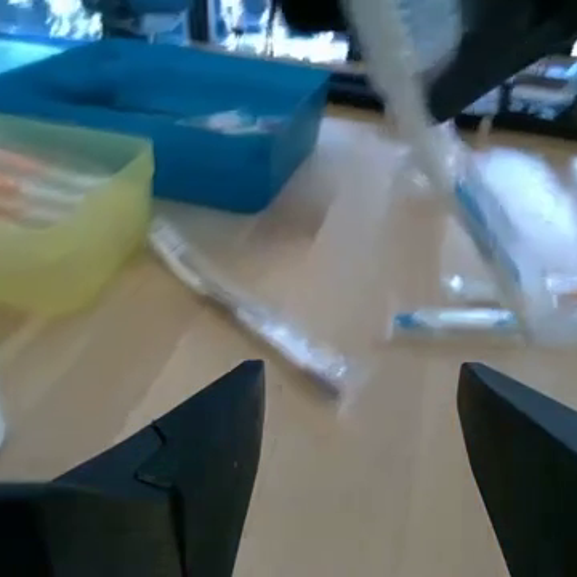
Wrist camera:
Q: how far are the fingertips from the single toothbrush at (252, 321), in m?
0.206 m
